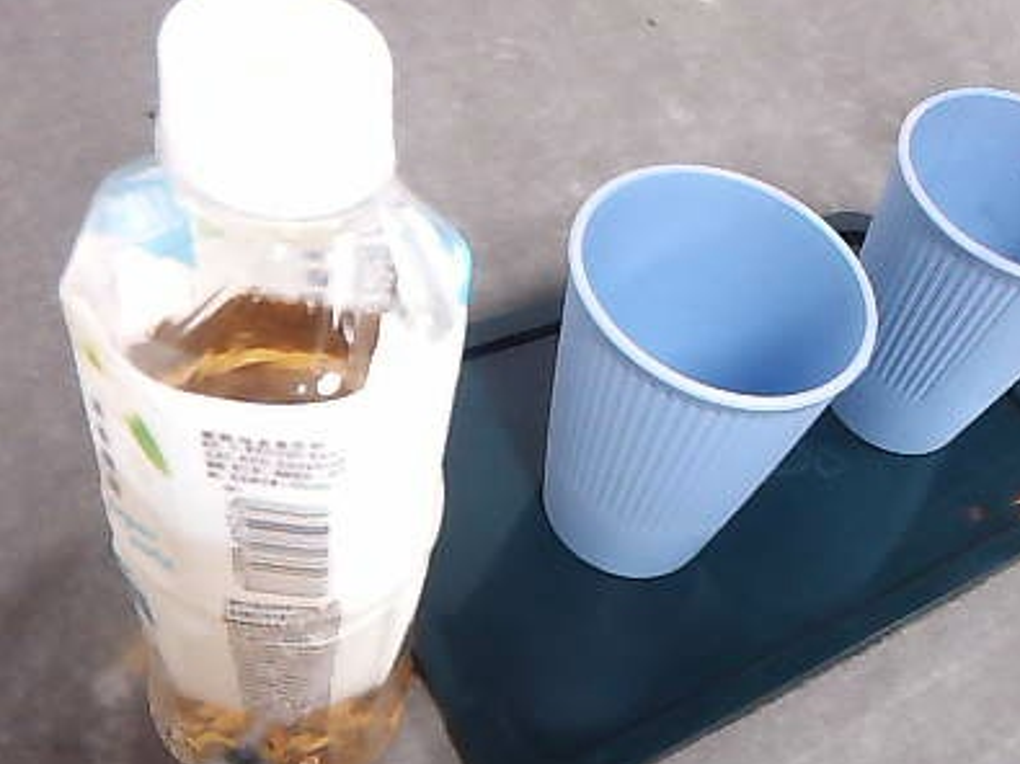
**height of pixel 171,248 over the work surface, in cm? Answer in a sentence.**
It's 18 centimetres up.

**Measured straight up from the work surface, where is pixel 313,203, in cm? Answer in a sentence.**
It's 20 centimetres up.

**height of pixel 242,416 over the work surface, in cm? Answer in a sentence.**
Its height is 17 centimetres.

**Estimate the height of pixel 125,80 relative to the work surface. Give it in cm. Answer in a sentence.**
It's 0 centimetres up.

